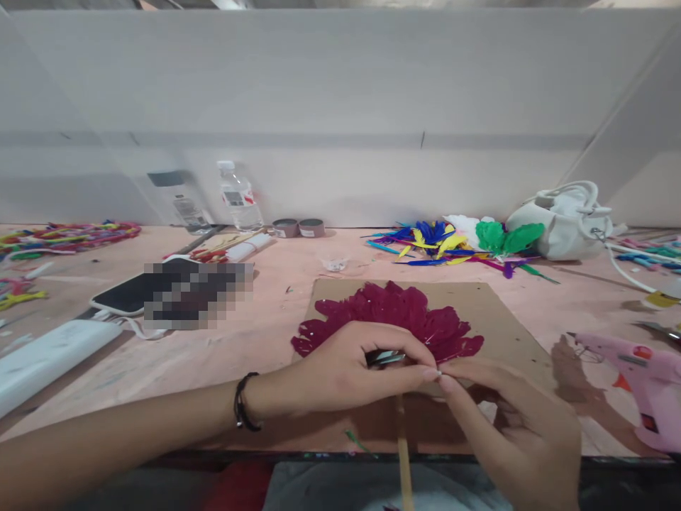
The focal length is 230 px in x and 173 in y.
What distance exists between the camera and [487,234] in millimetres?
496

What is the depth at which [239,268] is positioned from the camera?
41.7 cm

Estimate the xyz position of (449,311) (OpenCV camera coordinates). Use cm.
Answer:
(16.9, 11.5, 33.1)

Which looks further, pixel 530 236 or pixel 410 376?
pixel 530 236

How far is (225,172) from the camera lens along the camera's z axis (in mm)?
530

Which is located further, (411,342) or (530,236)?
(530,236)

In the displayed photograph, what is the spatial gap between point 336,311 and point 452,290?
20.8 centimetres

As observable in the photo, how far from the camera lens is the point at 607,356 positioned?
0.704 ft

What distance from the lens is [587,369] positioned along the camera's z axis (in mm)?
240

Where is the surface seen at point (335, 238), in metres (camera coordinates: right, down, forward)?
(-0.009, -0.057, 0.594)

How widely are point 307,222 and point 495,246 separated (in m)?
0.457

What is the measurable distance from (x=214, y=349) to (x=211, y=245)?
371 mm

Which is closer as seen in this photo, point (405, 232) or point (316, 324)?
point (316, 324)

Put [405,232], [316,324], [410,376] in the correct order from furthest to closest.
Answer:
1. [405,232]
2. [316,324]
3. [410,376]

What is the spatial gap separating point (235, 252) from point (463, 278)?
19.06 inches

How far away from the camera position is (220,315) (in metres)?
0.392

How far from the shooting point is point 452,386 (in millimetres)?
159

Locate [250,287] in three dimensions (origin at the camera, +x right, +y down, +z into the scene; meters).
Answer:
(-0.160, 0.078, 0.428)

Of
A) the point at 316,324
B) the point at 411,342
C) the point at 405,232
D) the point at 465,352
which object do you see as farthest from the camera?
the point at 405,232

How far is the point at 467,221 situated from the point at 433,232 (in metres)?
0.100

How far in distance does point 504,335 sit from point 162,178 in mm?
754

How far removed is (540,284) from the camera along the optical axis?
0.385 meters

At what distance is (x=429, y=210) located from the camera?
1.985 ft
